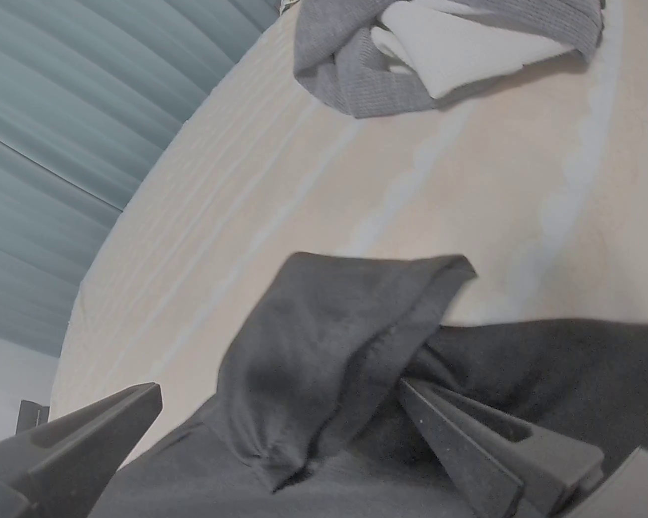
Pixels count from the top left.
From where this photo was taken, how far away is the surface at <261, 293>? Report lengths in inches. About 6.4 inches from the camera.
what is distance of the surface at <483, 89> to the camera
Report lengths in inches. The depth is 5.2 inches.
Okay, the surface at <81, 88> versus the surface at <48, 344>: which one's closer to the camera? The surface at <81, 88> is nearer the lens.
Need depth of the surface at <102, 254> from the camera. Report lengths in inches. Around 30.1 inches.
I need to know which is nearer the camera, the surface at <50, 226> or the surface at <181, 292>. The surface at <181, 292>, I think.
